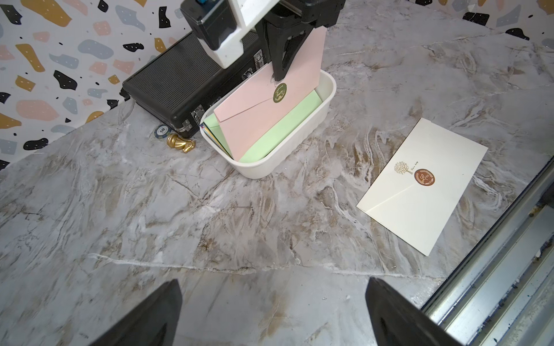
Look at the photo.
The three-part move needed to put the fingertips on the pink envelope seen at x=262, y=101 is 16 mm left, 54 mm up and 252 mm forward.
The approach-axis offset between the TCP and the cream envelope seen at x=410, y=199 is 195 mm.
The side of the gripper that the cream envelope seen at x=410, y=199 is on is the right.
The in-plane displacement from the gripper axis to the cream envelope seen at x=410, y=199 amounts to 215 mm right and 75 mm down.
